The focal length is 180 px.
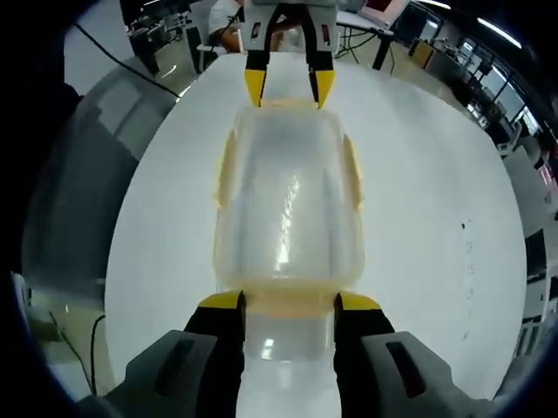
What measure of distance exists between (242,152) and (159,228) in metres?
0.148

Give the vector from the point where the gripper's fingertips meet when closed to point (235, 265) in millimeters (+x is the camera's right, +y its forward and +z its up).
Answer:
(-61, 47, 2)

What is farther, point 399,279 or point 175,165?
point 175,165

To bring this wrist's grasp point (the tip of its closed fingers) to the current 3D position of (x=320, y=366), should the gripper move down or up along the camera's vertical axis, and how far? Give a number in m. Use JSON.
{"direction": "down", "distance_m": 0.119}

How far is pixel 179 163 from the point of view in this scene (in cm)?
24.0

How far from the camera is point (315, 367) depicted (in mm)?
151

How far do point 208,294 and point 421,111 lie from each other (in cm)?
59.1

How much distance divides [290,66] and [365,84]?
192mm

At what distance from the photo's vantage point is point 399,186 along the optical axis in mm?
238

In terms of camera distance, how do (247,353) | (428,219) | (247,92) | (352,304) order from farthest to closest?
(247,92) > (428,219) > (247,353) > (352,304)

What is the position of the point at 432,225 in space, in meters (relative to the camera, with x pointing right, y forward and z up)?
(0.224, 0.218, -0.020)

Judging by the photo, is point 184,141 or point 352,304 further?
point 184,141

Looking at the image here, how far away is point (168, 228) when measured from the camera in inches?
8.05

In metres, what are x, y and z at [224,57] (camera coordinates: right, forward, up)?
(-0.185, 0.393, 0.467)

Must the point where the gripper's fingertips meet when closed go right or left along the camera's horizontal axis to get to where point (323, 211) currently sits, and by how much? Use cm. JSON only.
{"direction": "right", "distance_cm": 2.9}

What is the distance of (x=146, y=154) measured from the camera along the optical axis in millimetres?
248

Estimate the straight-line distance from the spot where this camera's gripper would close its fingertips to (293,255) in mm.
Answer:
50

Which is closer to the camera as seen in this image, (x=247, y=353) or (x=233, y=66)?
(x=247, y=353)

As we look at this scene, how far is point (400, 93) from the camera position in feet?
1.162

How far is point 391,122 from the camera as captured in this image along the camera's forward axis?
29.5 cm

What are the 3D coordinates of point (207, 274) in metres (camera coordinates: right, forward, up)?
(-0.088, 0.187, -0.071)

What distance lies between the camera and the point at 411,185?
9.48 inches

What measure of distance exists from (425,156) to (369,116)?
134 mm

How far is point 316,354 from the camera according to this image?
0.518 ft

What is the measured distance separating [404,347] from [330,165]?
0.655 ft

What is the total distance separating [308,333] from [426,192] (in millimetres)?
272

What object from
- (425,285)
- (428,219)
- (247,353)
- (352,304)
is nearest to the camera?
(352,304)
